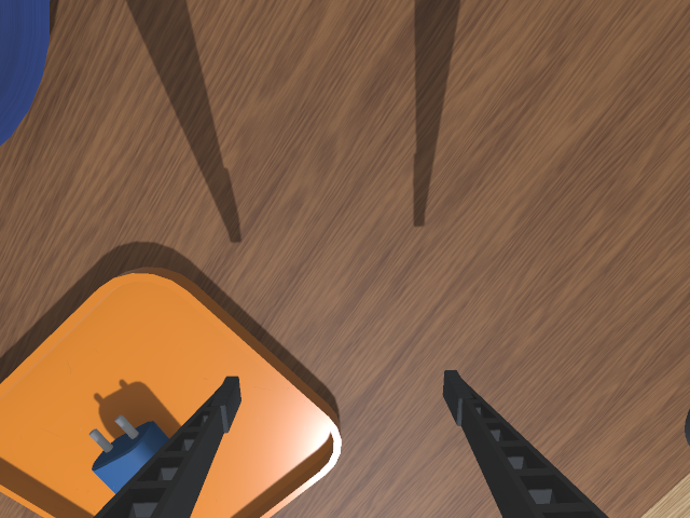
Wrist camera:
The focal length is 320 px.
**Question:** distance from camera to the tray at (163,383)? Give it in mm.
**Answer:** 206 millimetres

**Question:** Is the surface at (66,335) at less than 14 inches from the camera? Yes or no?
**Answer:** Yes

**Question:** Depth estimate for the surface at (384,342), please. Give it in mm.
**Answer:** 213 millimetres

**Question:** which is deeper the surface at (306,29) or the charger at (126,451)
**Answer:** The charger at (126,451)

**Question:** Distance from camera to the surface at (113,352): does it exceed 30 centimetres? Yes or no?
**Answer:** No

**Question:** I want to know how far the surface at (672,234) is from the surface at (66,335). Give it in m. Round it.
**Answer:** 0.38 metres

